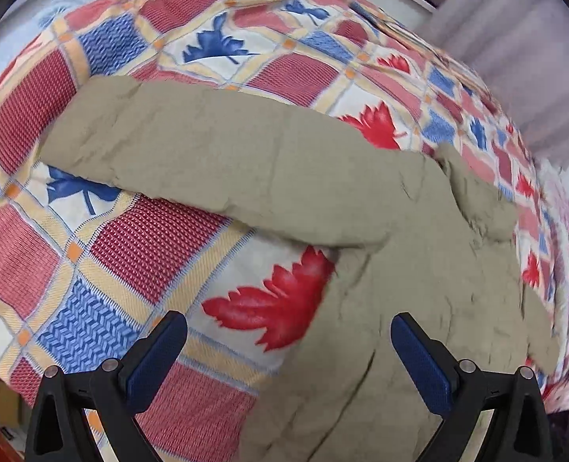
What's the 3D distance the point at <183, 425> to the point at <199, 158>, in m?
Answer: It's about 0.231 meters.
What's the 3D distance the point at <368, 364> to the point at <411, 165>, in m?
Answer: It's about 0.255 meters.
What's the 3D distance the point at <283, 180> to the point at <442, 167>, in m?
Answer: It's about 0.288 meters.
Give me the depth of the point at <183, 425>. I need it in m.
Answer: Roughly 0.143 meters.
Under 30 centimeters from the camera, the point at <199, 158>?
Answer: yes
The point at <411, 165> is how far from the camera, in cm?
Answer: 29.2 centimeters, roughly.
